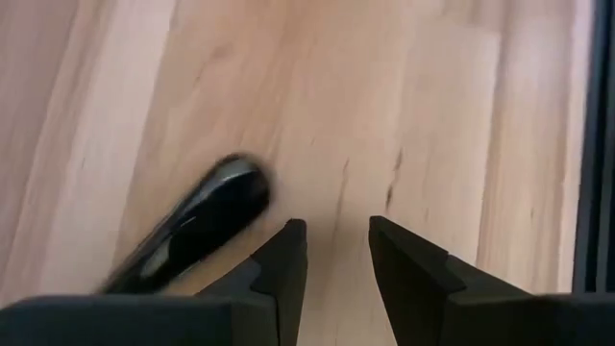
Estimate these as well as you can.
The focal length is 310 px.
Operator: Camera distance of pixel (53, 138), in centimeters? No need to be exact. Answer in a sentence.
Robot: Pixel (53, 138) lies at roughly 9 cm from the camera.
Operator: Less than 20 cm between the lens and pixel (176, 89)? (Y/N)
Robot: Y
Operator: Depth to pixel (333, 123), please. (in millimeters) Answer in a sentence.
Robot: The camera sees pixel (333, 123) at a depth of 110 mm.
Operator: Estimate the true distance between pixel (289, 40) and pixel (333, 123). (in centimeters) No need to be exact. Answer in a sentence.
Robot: Going straight from pixel (289, 40) to pixel (333, 123) covers 3 cm.
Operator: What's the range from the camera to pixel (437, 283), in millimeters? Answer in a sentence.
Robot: In camera coordinates, pixel (437, 283) has a depth of 61 mm.
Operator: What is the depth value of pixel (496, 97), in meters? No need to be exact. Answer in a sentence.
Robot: The camera is separated from pixel (496, 97) by 0.13 m.
